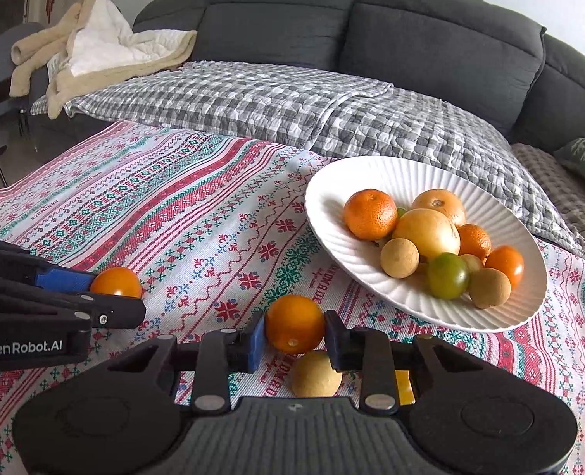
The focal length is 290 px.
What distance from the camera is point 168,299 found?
0.167 metres

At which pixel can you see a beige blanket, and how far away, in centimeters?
[102, 54], 74.7 centimeters

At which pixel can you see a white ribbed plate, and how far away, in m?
(373,174), 0.269 m

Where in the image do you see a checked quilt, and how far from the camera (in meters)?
(276, 100), 0.369 meters

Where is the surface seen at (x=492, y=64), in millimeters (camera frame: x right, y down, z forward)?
(524, -467, 523)

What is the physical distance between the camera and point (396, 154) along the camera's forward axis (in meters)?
0.319

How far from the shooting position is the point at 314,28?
739 mm

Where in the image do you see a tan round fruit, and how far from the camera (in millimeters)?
(316, 375), 130 millimeters

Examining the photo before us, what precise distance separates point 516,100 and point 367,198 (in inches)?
28.84

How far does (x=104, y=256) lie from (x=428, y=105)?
2.264ft

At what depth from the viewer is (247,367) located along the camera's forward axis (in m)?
0.095

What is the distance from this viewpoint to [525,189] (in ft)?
0.884

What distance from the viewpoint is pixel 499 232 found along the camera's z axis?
0.715ft

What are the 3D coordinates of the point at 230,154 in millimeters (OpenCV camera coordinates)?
(-76, -102, 338)

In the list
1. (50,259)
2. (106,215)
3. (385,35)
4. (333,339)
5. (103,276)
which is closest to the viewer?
(333,339)

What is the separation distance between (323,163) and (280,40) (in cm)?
71.6

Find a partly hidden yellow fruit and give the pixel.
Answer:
(404, 386)

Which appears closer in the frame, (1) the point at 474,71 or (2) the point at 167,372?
(2) the point at 167,372

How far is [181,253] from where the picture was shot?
0.646ft

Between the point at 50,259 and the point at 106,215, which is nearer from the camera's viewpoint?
the point at 50,259

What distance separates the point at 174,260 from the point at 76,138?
69.0 cm

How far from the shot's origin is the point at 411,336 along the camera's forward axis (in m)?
0.156
